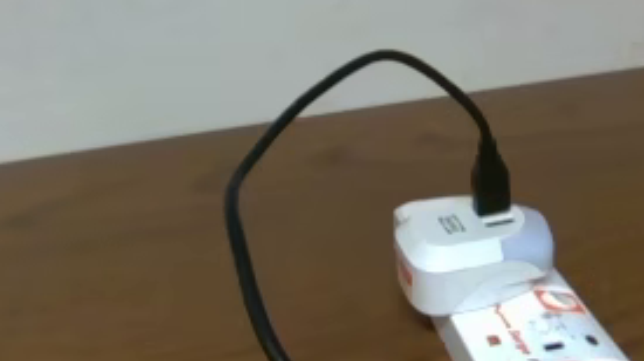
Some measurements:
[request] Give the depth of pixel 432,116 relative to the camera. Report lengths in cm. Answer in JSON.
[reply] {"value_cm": 60.4}
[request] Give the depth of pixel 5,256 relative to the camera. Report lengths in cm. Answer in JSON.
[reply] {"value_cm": 47.2}
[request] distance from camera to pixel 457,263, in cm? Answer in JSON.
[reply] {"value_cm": 33.9}
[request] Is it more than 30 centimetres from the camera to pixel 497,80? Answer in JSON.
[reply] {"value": true}
